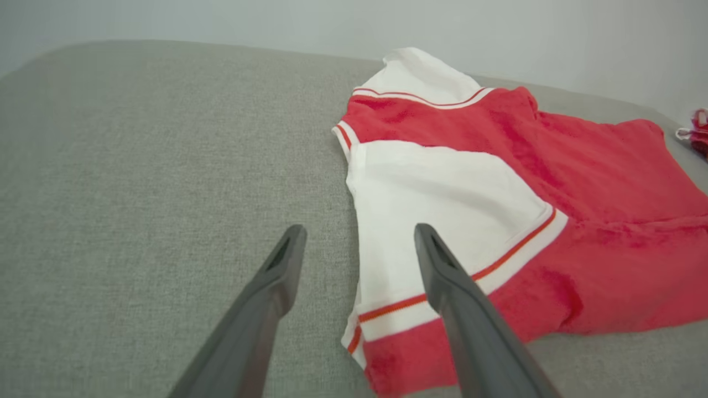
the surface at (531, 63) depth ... 62.1 centimeters
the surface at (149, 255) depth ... 14.3 centimeters
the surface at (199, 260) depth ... 14.6 centimeters
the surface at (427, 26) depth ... 54.0 centimeters
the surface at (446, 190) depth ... 17.8 centimeters
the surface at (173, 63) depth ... 29.4 centimeters
